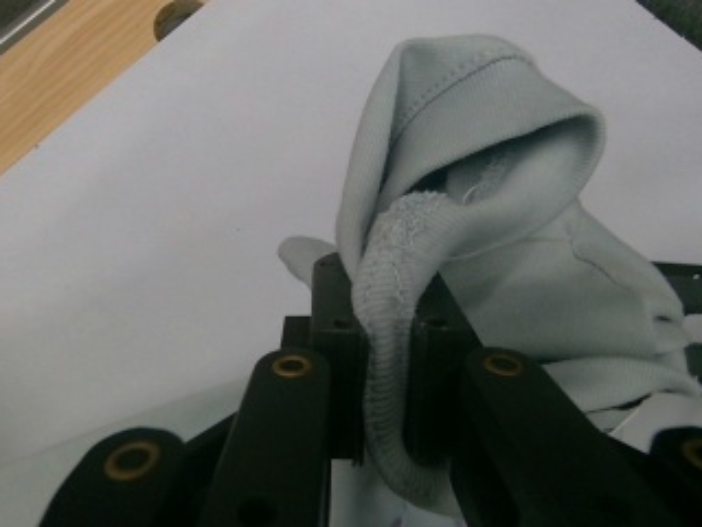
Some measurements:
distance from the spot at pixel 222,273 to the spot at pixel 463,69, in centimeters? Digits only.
23.6

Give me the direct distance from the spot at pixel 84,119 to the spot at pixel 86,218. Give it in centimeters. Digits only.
7.4

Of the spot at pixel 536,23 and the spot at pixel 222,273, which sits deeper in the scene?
spot at pixel 536,23

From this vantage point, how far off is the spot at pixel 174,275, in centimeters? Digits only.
31.1

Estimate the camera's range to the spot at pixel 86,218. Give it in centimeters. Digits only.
31.5

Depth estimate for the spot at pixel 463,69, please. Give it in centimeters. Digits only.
11.2

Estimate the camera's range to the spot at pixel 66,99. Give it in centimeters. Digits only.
35.2

